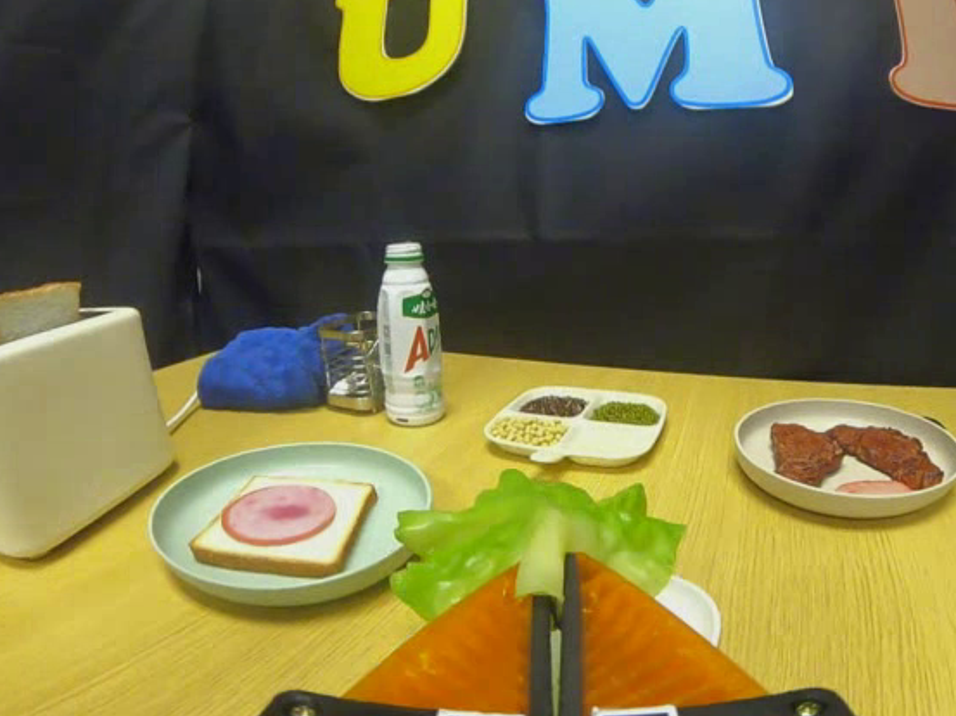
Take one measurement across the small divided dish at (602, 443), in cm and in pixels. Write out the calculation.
Real size ~ 16.6 cm
Edge pixels: (490, 420), (661, 431)
Apparent size = sqrt((661 - 490)**2 + (431 - 420)**2) = 171 px
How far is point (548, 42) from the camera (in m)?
0.683
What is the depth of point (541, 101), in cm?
70.8
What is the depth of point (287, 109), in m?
0.891
